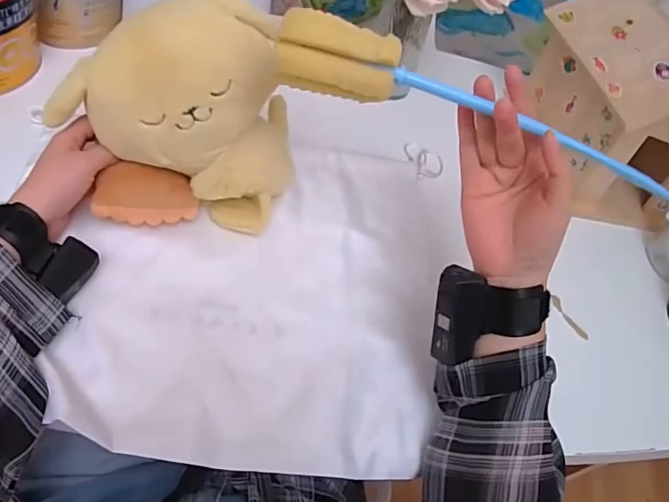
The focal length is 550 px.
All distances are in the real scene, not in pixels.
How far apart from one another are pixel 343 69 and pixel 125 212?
221 millimetres

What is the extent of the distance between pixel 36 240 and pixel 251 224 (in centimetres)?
18.4

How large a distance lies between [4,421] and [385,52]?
0.358 meters

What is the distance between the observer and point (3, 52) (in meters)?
0.474

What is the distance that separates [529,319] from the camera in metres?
0.381

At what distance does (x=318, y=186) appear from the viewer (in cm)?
54.3

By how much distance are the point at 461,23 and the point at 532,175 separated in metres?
0.653

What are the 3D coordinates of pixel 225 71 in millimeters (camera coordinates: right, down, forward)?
(-76, -134, 385)

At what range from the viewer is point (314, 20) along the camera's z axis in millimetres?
327

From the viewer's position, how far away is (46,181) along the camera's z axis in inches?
15.04

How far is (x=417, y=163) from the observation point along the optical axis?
606mm

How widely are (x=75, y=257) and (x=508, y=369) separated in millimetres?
337

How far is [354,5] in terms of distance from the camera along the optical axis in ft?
2.834

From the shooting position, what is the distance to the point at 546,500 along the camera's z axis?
366mm

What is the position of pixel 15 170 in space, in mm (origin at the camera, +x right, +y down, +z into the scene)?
(-309, -84, 468)

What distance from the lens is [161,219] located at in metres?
0.448

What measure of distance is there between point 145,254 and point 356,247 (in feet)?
0.634

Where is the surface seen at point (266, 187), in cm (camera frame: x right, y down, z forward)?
(-5.8, -5.6, 47.4)
